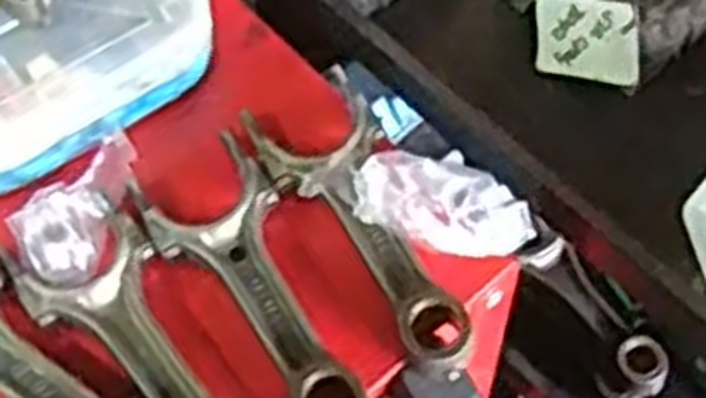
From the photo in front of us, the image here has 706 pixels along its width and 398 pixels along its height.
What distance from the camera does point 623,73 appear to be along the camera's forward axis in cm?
84.1

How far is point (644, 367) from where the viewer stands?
3.361 ft

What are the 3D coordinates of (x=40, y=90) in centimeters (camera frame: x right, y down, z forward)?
(-18.7, -6.5, 74.9)

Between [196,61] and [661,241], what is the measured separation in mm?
336

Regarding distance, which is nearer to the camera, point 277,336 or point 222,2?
point 277,336

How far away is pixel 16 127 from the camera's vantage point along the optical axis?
74.9cm

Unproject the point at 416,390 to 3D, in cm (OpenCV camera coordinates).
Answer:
(3.7, 11.0, 72.7)

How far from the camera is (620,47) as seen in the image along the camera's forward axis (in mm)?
831

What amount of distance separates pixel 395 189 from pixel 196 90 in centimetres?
17.5

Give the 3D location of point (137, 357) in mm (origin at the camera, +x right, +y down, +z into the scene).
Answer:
(-121, 89, 716)

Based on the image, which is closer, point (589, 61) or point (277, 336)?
point (277, 336)

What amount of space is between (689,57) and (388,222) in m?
0.307

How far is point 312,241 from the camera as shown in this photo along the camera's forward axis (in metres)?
0.746

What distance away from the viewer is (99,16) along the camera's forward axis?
780 millimetres

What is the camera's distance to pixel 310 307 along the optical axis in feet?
2.426

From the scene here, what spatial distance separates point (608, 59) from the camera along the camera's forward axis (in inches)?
33.20

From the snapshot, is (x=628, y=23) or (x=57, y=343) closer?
(x=57, y=343)

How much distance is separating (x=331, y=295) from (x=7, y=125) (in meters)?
0.218

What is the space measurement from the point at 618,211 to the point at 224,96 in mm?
285

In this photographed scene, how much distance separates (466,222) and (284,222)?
12.0cm

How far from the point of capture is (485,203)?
2.366 feet
